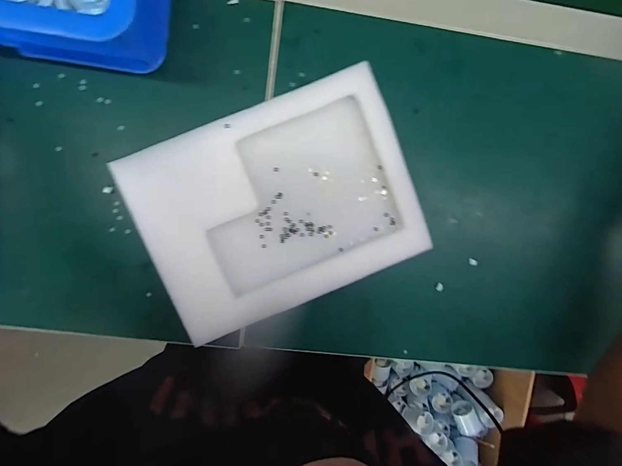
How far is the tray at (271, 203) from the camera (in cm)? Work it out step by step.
Edges: (150, 256), (403, 155)
Real size ≈ 26.4 cm
Size in the image = √((403 − 150)² + (256 − 155)²) = 272 px
Focal length ≈ 330 px
Depth = focal length × real size ÷ size in the image = 330 × 26.4 ÷ 272 = 32.0 cm
